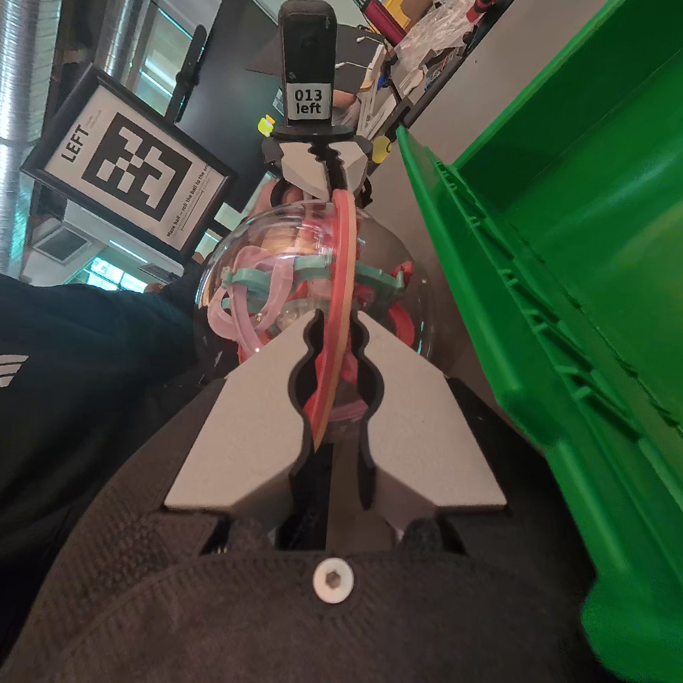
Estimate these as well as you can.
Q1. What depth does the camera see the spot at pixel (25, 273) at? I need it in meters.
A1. Looks like 4.435 m.

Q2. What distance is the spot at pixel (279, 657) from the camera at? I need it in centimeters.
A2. It's 4.2 cm away.

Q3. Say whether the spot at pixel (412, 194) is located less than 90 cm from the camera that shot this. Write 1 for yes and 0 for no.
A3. 1

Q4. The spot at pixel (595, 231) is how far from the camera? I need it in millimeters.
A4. Its depth is about 188 mm.

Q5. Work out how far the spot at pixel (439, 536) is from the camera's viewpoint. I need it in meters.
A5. About 0.058 m from the camera.

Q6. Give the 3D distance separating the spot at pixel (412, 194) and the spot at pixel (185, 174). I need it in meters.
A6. Estimated: 0.540 m.

